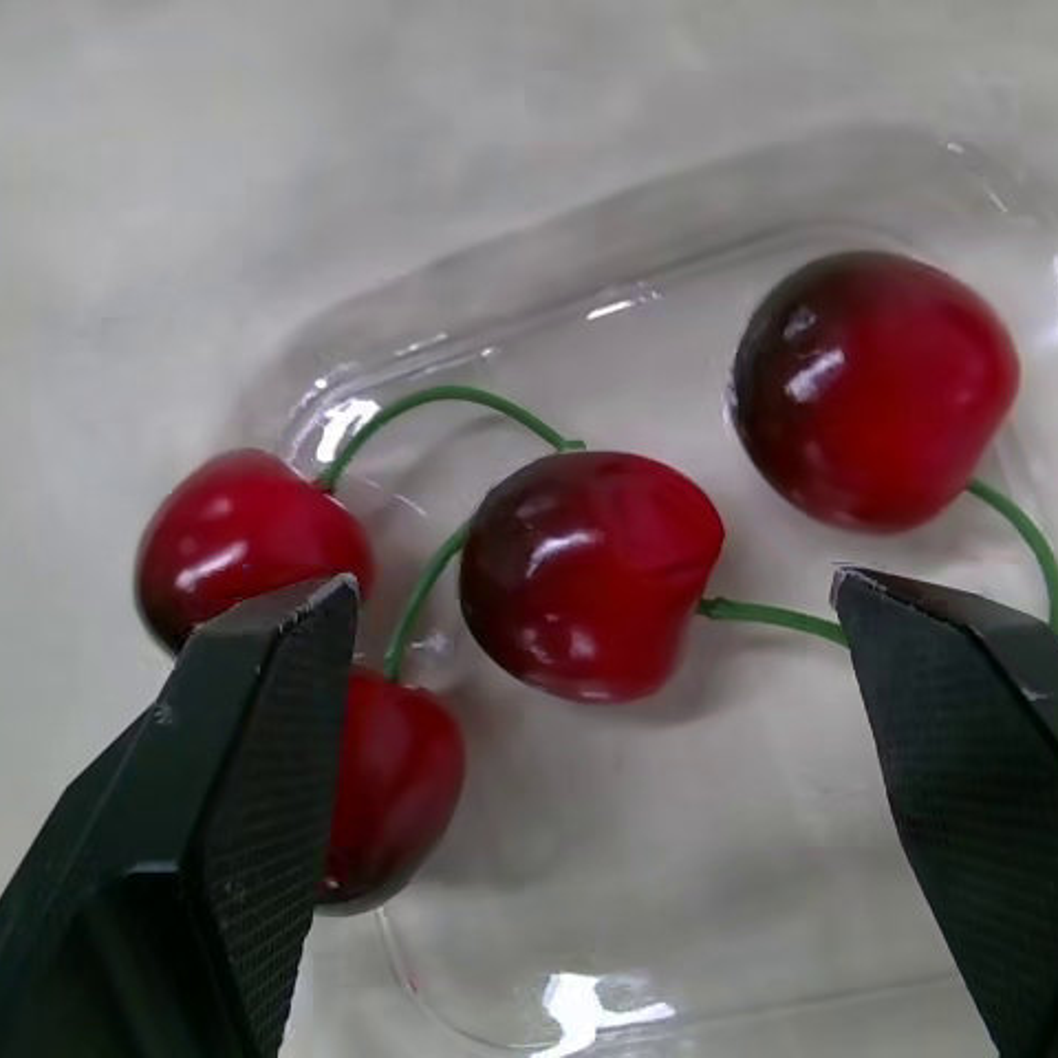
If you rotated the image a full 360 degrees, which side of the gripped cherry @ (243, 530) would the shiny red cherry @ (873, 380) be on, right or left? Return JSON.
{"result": "right"}
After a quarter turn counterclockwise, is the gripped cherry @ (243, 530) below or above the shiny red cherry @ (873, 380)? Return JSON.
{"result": "below"}
